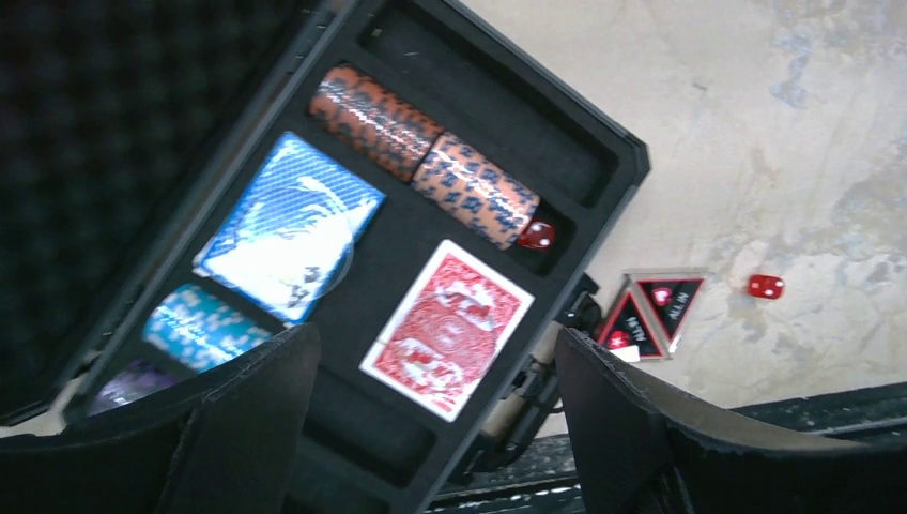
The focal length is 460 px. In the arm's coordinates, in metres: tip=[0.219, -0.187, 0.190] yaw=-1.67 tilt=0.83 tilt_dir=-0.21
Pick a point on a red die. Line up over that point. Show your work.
Red die: at (766, 286)
Where the gripper would land: (418, 298)
Error right in the image ≈ 0.269 m
Error up in the image ≈ 0.004 m
Image right, in the arm's axes = (cos(yaw), sin(yaw)) = (cos(-1.67), sin(-1.67)) = (-0.099, -0.995)
Image up, in the arm's axes = (-sin(yaw), cos(yaw)) = (0.995, -0.099)
Move = error right * image right + error up * image up = 0.269 * (-0.099, -0.995) + 0.004 * (0.995, -0.099) = (-0.023, -0.268) m
Goal = tip + move = (0.219, -0.187) + (-0.023, -0.268) = (0.196, -0.455) m
Distance to move = sqrt((-0.023)^2 + (-0.268)^2) = 0.269 m
Already lined up (within 0.02 m)? 0.269 >= 0.02, so no
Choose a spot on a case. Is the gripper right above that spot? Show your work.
Case: at (158, 90)
Where the gripper would land: (418, 298)
Error right in the image ≈ -0.136 m
Error up in the image ≈ 0.109 m
Image right, in the arm's axes = (cos(yaw), sin(yaw)) = (cos(-1.67), sin(-1.67)) = (-0.099, -0.995)
Image up, in the arm's axes = (-sin(yaw), cos(yaw)) = (0.995, -0.099)
Move = error right * image right + error up * image up = -0.136 * (-0.099, -0.995) + 0.109 * (0.995, -0.099) = (0.122, 0.125) m
Goal = tip + move = (0.219, -0.187) + (0.122, 0.125) = (0.341, -0.062) m
Distance to move = sqrt(0.122^2 + 0.125^2) = 0.175 m
Lined up (within 0.02 m)? 0.175 >= 0.02, so no
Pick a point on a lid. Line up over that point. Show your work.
Lid: at (131, 75)
Where the gripper would land: (418, 298)
Error right in the image ≈ -0.145 m
Error up in the image ≈ 0.113 m
Image right, in the arm's axes = (cos(yaw), sin(yaw)) = (cos(-1.67), sin(-1.67)) = (-0.099, -0.995)
Image up, in the arm's axes = (-sin(yaw), cos(yaw)) = (0.995, -0.099)
Move = error right * image right + error up * image up = -0.145 * (-0.099, -0.995) + 0.113 * (0.995, -0.099) = (0.127, 0.133) m
Goal = tip + move = (0.219, -0.187) + (0.127, 0.133) = (0.346, -0.054) m
Distance to move = sqrt(0.127^2 + 0.133^2) = 0.184 m
Already lined up (within 0.02 m)? 0.184 >= 0.02, so no
